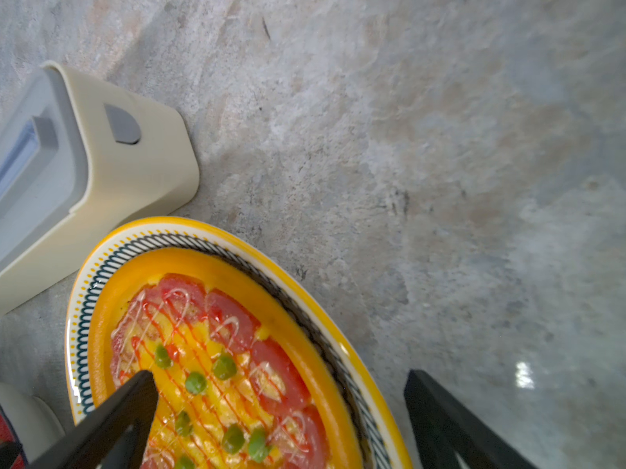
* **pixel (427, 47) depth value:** 3.9 inches.
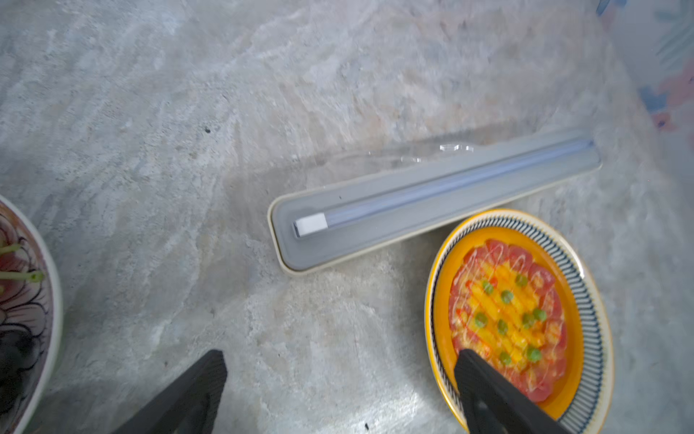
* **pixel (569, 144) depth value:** 10.1 inches.
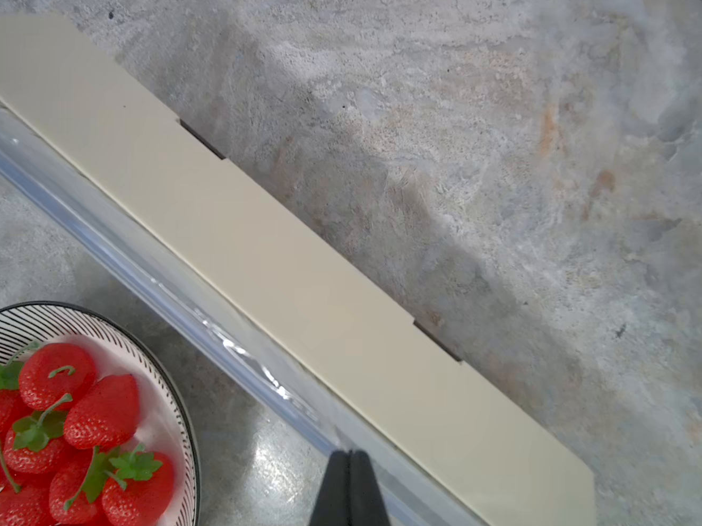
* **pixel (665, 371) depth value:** 8.1 inches.
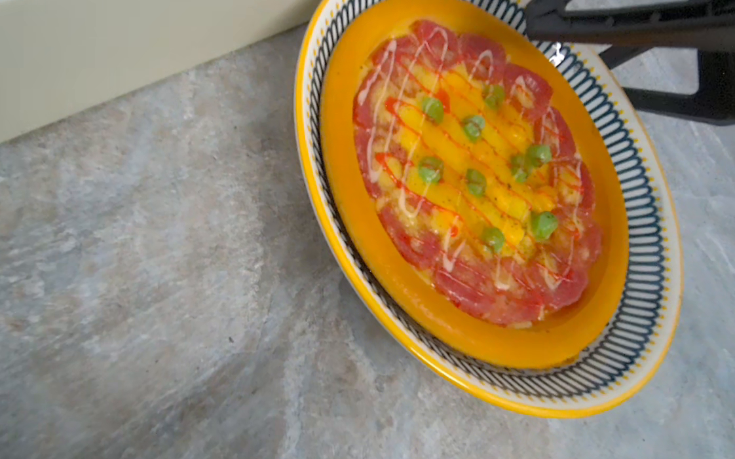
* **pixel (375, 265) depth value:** 6.4 inches.
